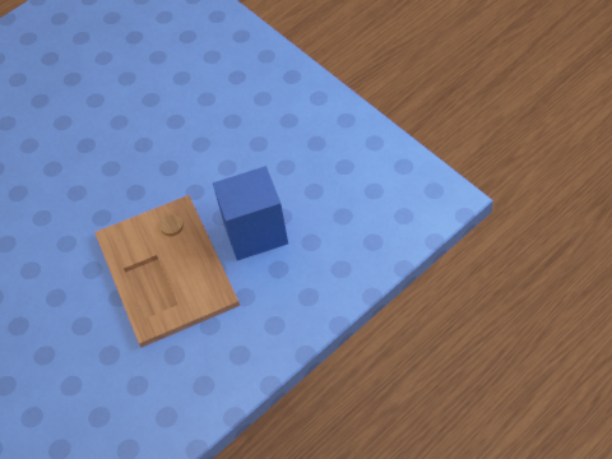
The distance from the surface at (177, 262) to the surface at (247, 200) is 122 millimeters.
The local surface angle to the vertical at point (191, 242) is 90°.
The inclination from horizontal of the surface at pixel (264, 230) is 90°.
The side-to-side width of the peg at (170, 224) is 27 millimeters.
